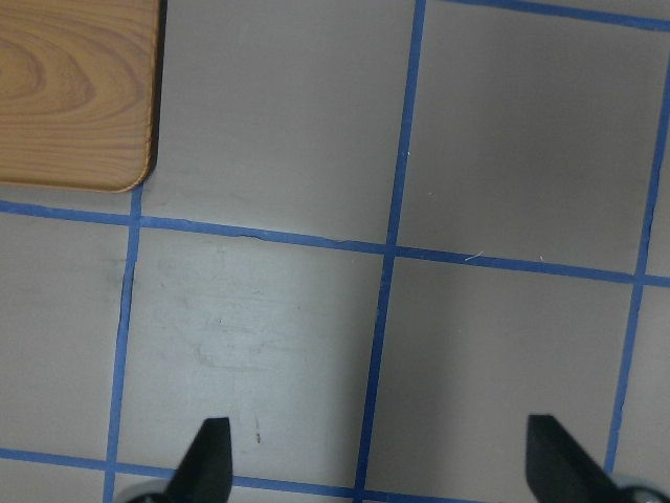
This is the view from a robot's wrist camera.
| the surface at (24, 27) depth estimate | 442 millimetres |
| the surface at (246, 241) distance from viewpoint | 458 millimetres |
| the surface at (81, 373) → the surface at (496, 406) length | 401 millimetres |
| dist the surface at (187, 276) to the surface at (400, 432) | 253 millimetres |
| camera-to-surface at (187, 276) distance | 459 millimetres |
